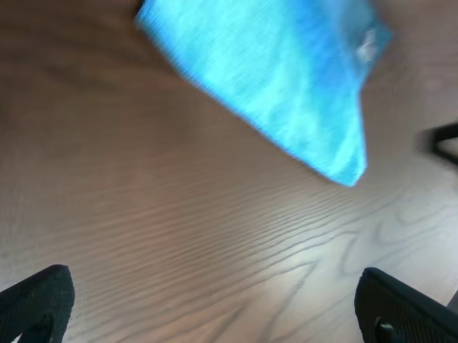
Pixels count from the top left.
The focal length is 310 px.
1. Is the gripper pointing at the cloth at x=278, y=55 tightly enough, meaning within 1.4 in?
1. Yes
2. No
2. No
2. Give me the depth of the cloth.
1. 10.7 in
2. 6.6 in
1. 10.7 in
